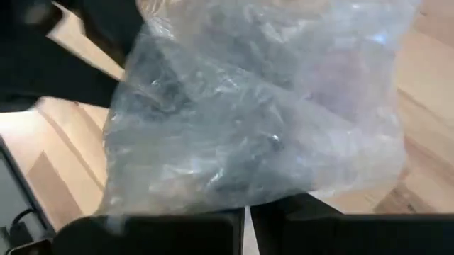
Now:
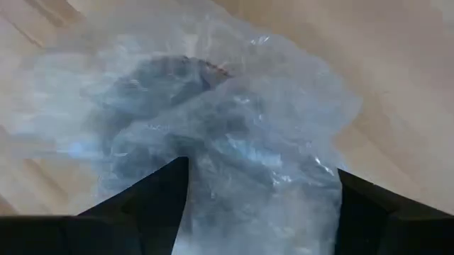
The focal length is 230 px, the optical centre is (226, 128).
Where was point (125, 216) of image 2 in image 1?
on the gripper
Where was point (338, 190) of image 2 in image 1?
on the gripper
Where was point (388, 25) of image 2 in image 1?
out of view
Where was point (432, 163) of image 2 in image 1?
out of view
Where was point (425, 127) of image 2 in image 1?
out of view
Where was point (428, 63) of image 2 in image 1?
out of view
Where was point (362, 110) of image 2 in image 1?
out of view
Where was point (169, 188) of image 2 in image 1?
on the gripper
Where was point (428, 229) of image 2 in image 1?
on the gripper
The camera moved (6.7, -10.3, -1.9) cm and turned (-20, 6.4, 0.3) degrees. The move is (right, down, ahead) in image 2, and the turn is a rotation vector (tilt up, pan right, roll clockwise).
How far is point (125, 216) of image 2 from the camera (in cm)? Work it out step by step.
Same point in image 1: it moves with the camera, so can't triangulate
Estimated depth ≈ 5.5 cm
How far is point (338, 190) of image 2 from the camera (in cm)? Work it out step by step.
Same point in image 1: it moves with the camera, so can't triangulate
Estimated depth ≈ 7.8 cm
